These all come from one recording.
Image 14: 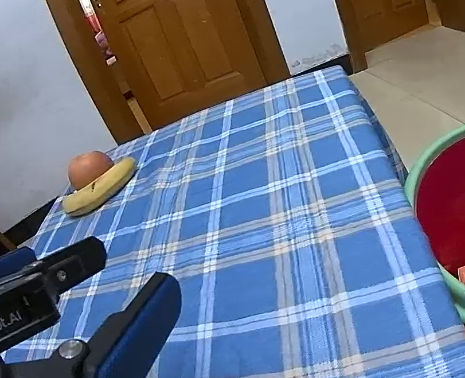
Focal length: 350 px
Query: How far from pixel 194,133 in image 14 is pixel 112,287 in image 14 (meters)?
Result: Roughly 0.280 m.
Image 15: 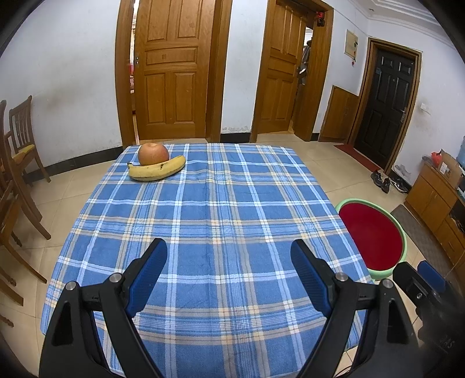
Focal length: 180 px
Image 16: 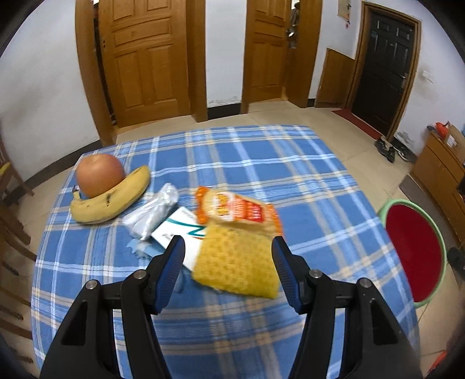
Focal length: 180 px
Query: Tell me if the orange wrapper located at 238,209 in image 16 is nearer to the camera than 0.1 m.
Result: nope
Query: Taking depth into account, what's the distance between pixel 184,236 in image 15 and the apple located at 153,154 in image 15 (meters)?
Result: Just about 0.210 m.
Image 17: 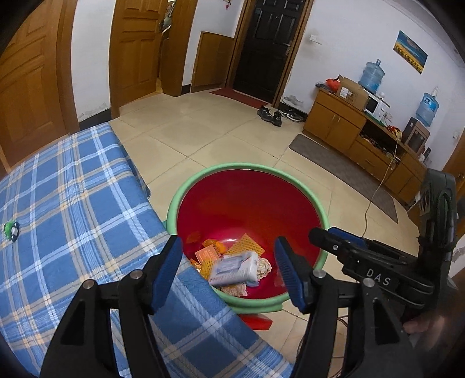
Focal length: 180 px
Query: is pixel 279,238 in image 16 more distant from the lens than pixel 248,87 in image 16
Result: nope
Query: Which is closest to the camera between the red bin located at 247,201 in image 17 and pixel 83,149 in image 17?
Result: That would be pixel 83,149 in image 17.
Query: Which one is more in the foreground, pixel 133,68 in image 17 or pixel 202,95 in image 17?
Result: Looks like pixel 133,68 in image 17.
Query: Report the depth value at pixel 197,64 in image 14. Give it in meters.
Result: Somewhere near 1.958 m.
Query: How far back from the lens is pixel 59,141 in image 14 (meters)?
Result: The depth is 1.745 m.
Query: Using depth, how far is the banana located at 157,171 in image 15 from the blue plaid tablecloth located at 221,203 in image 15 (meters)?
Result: They're about 0.155 m apart.
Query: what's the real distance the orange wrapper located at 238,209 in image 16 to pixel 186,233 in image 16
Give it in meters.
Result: Roughly 0.059 m in a straight line.
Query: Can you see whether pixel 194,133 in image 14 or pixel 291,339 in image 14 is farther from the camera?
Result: Pixel 194,133 in image 14 lies farther out.
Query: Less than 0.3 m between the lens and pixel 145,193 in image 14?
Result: nope
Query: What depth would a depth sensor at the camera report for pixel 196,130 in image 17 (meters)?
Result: The camera is 1.447 m from pixel 196,130 in image 17.
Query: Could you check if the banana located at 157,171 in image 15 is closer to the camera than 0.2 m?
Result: nope
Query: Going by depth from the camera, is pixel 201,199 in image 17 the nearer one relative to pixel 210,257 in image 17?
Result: yep
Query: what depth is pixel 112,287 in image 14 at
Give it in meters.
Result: About 0.347 m from the camera.
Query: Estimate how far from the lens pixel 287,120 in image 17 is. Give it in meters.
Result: I'd estimate 2.095 m.
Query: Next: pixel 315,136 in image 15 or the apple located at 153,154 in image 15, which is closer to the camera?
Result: The apple located at 153,154 in image 15 is in front.
